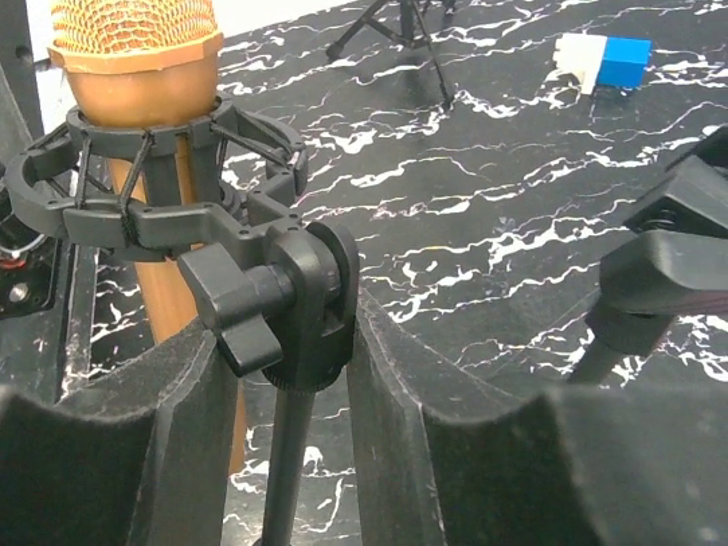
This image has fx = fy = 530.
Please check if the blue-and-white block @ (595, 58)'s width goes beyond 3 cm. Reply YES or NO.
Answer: YES
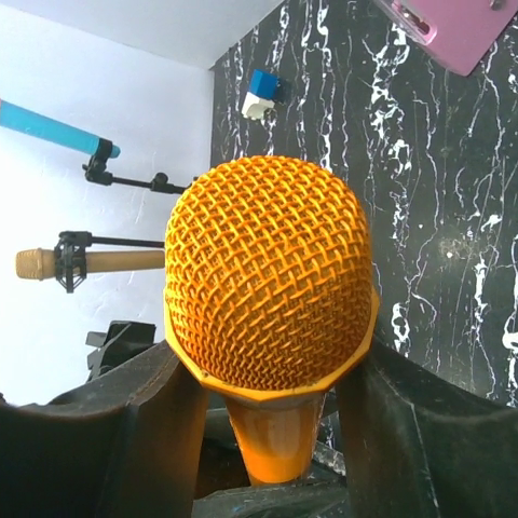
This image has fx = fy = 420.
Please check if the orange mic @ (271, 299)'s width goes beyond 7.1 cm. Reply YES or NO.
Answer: NO
